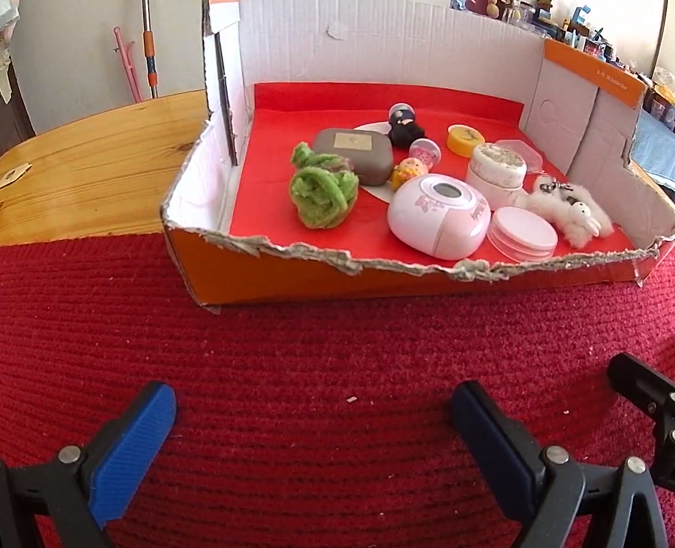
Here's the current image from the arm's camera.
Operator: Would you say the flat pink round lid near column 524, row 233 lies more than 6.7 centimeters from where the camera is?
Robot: Yes
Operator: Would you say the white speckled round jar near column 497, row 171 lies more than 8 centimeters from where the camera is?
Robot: Yes
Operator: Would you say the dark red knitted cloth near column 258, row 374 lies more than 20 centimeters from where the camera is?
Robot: No
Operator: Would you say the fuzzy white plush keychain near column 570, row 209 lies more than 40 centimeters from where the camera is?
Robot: No
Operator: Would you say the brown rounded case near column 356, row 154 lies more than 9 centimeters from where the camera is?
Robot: Yes
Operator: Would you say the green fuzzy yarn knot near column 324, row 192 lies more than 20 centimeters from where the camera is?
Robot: No
